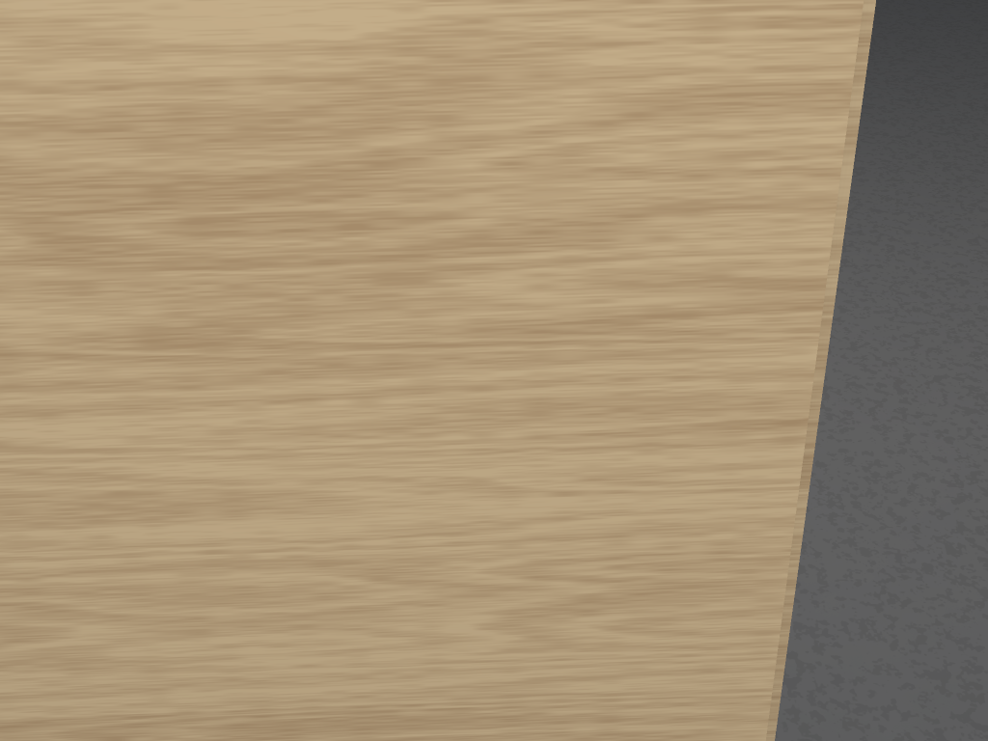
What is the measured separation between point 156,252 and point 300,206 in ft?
0.192

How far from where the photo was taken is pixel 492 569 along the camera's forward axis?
60.6 centimetres

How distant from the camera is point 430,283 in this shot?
20.87 inches

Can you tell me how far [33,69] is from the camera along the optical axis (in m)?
0.479

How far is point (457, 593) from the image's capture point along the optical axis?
2.007 ft

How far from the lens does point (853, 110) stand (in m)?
0.505

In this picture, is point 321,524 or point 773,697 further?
point 773,697

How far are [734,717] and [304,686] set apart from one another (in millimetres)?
208

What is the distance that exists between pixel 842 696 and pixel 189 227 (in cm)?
66.7

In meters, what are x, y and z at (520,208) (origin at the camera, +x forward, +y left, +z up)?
(0.515, -0.010, 0.061)

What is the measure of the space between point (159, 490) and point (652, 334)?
0.218 meters

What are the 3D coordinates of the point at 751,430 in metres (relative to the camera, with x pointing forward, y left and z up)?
(0.573, -0.109, -0.025)

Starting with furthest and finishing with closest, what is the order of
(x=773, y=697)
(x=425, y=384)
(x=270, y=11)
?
(x=773, y=697) > (x=425, y=384) > (x=270, y=11)

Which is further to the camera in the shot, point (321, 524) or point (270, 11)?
point (321, 524)

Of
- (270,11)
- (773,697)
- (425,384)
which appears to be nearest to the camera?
(270,11)

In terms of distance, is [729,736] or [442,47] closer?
[442,47]

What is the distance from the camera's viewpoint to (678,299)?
53.9 centimetres

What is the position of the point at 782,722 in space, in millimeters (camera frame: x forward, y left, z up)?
(965, -205, -250)

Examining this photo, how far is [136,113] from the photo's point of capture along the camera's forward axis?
48.9 cm

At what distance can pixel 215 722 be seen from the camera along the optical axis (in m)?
0.646

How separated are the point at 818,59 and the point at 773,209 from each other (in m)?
0.060

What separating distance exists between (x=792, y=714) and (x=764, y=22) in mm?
625

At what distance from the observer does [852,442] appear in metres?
1.266
